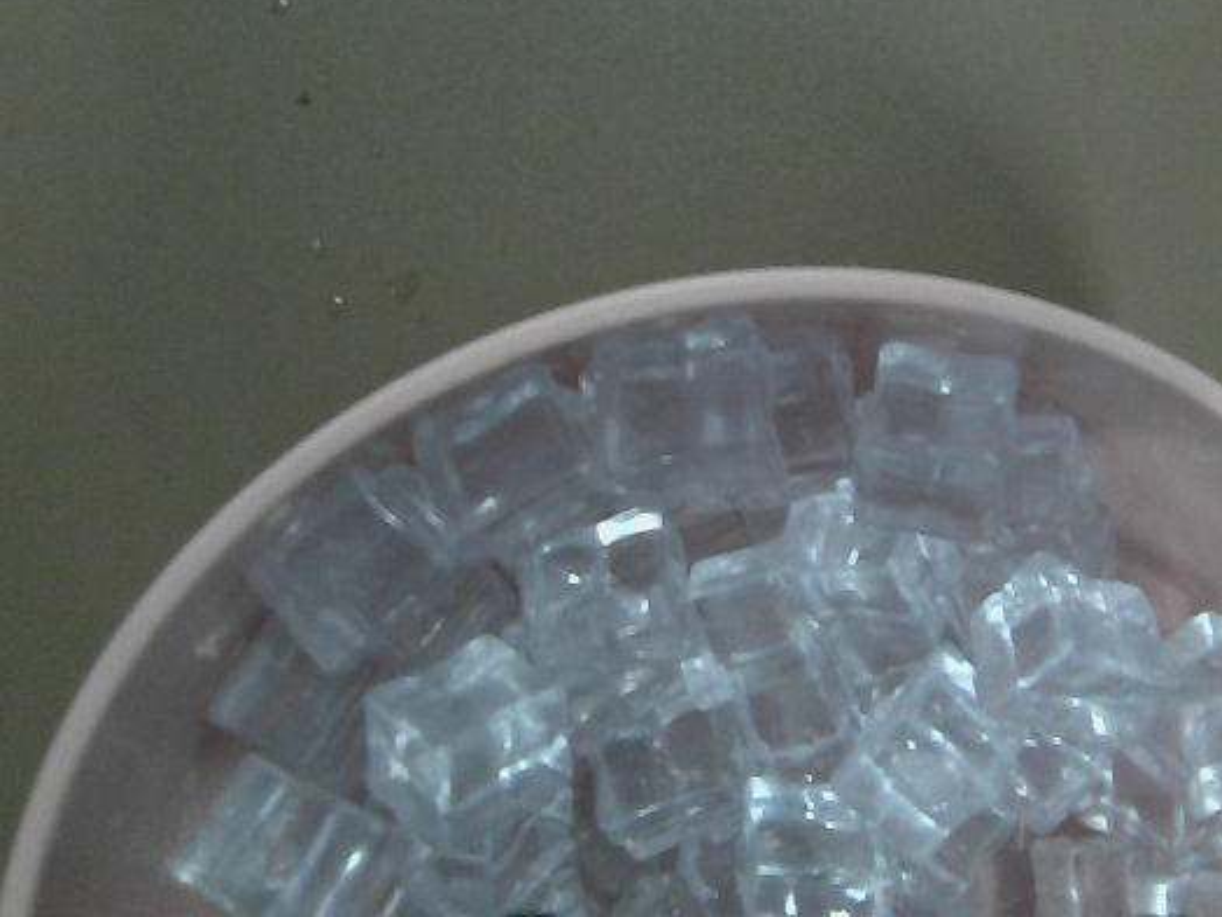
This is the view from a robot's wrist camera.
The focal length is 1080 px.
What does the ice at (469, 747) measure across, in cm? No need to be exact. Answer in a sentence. For the ice at (469, 747), the width is 3 centimetres.
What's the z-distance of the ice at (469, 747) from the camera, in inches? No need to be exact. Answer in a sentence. The range from the camera to the ice at (469, 747) is 7 inches.
